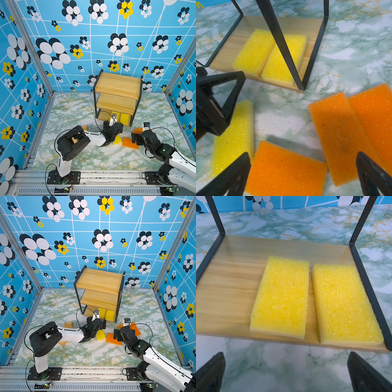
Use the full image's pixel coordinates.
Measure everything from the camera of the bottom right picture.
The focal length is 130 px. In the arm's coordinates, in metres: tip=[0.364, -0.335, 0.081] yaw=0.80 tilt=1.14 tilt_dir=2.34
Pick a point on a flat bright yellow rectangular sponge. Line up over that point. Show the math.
Flat bright yellow rectangular sponge: at (280, 296)
Where the gripper would land: (281, 372)
Offset right in the image: about -0.002 m
Offset up in the image: about 0.076 m
Image right, in the arm's axes = (cos(yaw), sin(yaw)) = (cos(0.80), sin(0.80)) = (0.697, 0.717)
Image up, in the arm's axes = (-sin(yaw), cos(yaw)) = (-0.717, 0.697)
Move = offset right * image right + offset up * image up = -0.002 * (0.697, 0.717) + 0.076 * (-0.717, 0.697) = (-0.056, 0.052) m
Goal = tip + move = (0.364, -0.335) + (-0.056, 0.052) = (0.308, -0.283) m
Length of the move = sqrt((-0.056)^2 + 0.052^2) = 0.076 m
Lined up before the move (within 0.02 m)? 0.076 >= 0.02, so no
